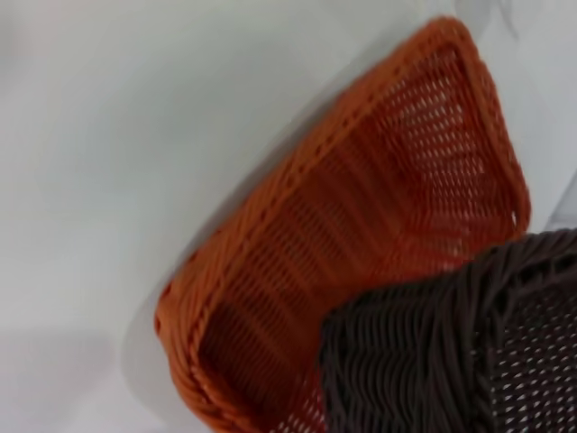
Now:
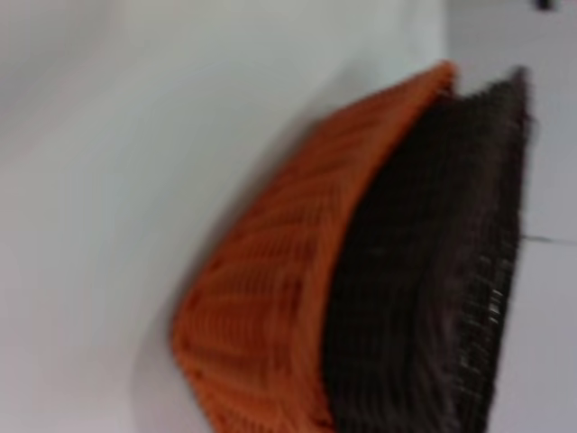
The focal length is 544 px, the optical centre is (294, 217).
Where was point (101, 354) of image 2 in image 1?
[60, 330]
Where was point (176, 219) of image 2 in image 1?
[141, 219]
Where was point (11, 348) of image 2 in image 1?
out of view
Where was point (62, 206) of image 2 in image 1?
[6, 212]
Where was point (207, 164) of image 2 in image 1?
[178, 169]
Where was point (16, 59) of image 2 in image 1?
out of view
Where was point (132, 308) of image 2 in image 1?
[93, 294]
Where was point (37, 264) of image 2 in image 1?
out of view
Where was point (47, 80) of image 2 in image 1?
out of view
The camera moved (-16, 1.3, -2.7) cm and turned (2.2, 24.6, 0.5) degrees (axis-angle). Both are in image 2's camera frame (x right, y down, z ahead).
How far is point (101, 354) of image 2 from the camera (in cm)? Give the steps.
Same point in image 1: (60, 330)
Lens distortion: small
Without the rotation = (60, 330) rotated by (-2.2, -24.6, -0.5) degrees = (-311, 403)
Disparity in x = -311 - 101 = -412 px
Pixels from centre = -311 - 294 = -605 px
Depth = (focal length * move right - pixels from centre * move ahead) / disparity = (544 * (-16) - (-605) * (-2.7)) / (-412) = (-8704 - 1633.5) / (-412) = -10337.5 / (-412) = 25.1 cm
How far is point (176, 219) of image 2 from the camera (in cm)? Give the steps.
Same point in image 1: (141, 219)
Lens distortion: small
Without the rotation = (141, 219) rotated by (-2.2, -24.6, -0.5) degrees = (-168, 246)
Disparity in x = -168 - 176 = -344 px
Pixels from centre = -168 - 294 = -462 px
Depth = (focal length * move right - pixels from centre * move ahead) / disparity = (544 * (-16) - (-462) * (-2.7)) / (-344) = (-8704 - 1247.4) / (-344) = -9951.4 / (-344) = 28.9 cm
